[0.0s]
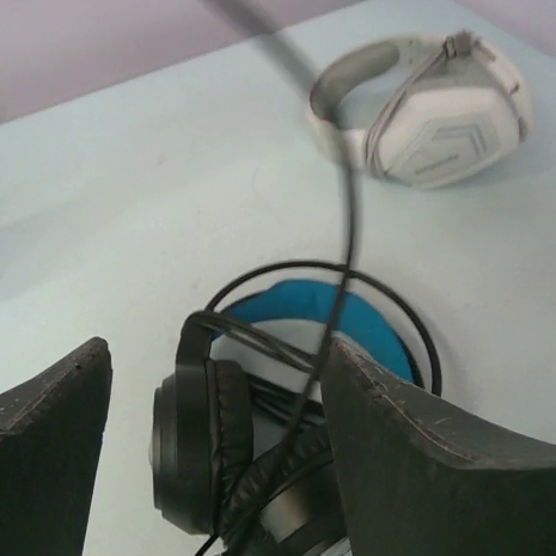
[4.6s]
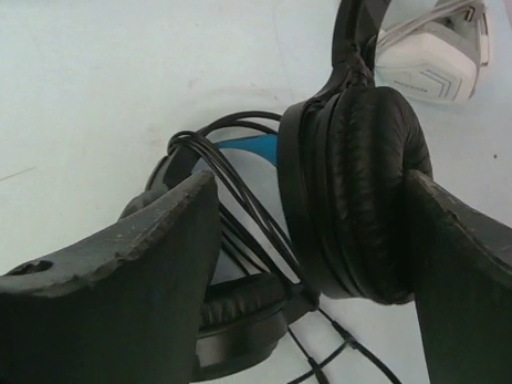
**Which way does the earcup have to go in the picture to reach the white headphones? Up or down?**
up

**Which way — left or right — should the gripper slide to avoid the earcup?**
left

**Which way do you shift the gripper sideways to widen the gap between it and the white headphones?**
left

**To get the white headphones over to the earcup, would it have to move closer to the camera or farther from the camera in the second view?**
closer

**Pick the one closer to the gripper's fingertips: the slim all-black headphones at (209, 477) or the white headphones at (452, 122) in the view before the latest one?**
slim all-black headphones

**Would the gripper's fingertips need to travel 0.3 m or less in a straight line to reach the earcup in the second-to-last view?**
Yes.

